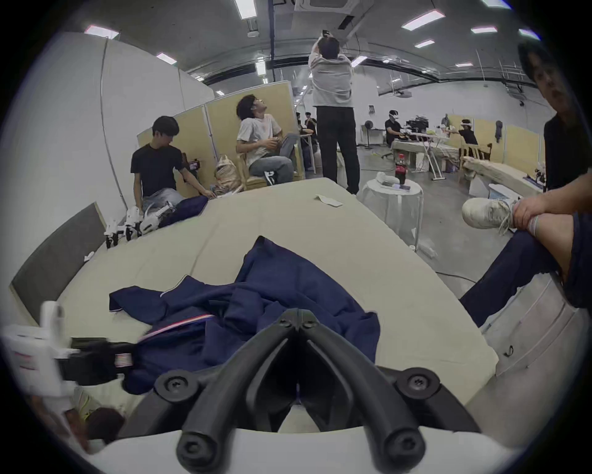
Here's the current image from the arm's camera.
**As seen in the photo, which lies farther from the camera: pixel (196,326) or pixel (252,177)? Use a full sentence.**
Seen from the camera, of pixel (196,326) and pixel (252,177) the further one is pixel (252,177).

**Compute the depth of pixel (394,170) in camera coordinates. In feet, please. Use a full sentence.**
The camera sees pixel (394,170) at a depth of 9.4 ft.

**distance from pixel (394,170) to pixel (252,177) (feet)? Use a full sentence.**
Pixel (394,170) and pixel (252,177) are 9.0 ft apart.

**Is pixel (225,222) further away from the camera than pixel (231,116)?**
no

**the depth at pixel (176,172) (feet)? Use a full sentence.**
The distance from the camera to pixel (176,172) comes out to 5.4 ft.

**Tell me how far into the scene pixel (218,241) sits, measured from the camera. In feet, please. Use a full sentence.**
The camera depth at pixel (218,241) is 1.8 ft.

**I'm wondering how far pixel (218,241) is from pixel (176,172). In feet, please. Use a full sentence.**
In the real scene, pixel (176,172) and pixel (218,241) are separated by 5.8 ft, point to point.

